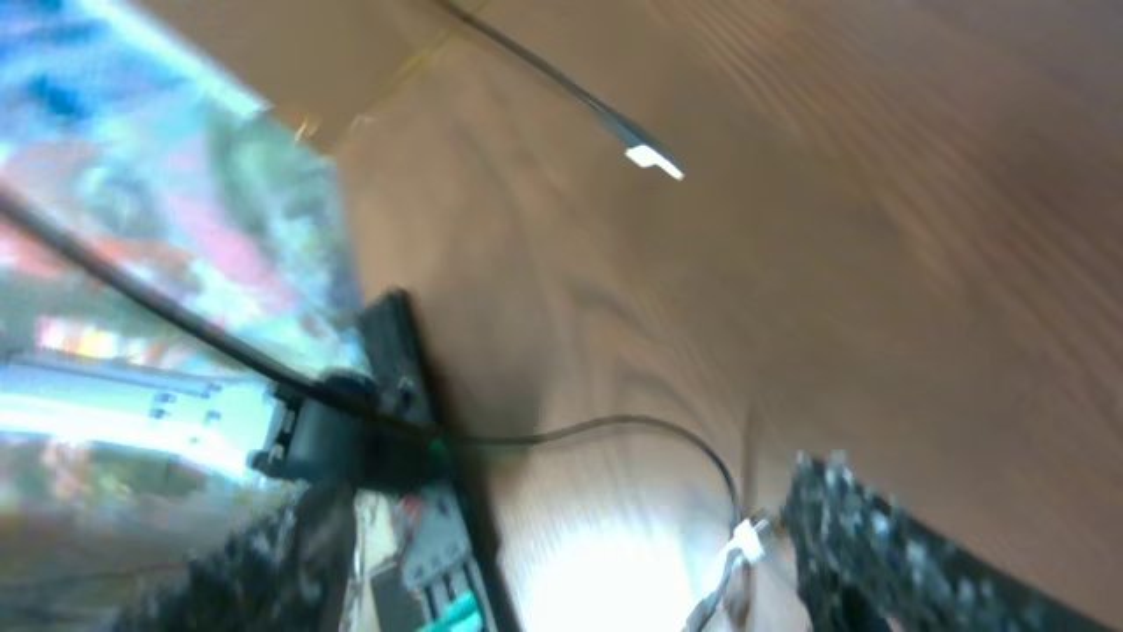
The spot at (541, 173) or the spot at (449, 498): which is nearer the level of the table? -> spot at (541, 173)
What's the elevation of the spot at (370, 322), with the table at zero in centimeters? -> 1.7
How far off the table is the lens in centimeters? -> 40.0
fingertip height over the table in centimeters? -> 31.2
